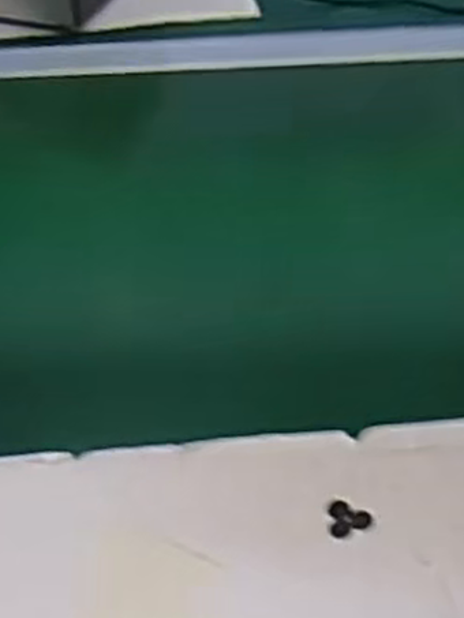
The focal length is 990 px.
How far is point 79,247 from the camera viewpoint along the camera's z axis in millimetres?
1195

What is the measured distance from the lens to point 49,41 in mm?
771

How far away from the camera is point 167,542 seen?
384 mm

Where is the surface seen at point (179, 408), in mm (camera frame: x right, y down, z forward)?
(-69, 130, 1286)

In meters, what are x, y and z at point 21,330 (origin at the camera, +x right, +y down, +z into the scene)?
(-0.259, 0.026, 1.204)

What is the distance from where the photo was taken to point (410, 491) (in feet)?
1.372

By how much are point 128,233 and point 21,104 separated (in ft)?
0.651

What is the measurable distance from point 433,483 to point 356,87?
94.1 centimetres

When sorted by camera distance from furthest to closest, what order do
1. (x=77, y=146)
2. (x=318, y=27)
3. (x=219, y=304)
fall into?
(x=219, y=304)
(x=77, y=146)
(x=318, y=27)

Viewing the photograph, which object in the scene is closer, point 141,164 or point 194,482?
point 194,482

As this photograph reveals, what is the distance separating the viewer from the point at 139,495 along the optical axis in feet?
1.301

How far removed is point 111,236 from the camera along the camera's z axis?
120.6 centimetres

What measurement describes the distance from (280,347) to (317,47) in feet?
1.911

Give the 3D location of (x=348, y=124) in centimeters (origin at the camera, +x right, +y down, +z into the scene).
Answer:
(14.2, -22.8, 130.4)

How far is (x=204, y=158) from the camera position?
123.2 cm

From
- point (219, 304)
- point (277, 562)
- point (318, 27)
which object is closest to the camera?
point (277, 562)

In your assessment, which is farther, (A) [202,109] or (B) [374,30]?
(A) [202,109]

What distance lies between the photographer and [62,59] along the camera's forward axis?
0.776 m

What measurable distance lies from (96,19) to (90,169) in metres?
0.420

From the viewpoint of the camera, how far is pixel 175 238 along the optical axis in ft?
4.076

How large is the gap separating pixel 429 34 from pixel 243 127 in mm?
459

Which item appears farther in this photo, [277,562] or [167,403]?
[167,403]

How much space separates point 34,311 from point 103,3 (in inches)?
19.88
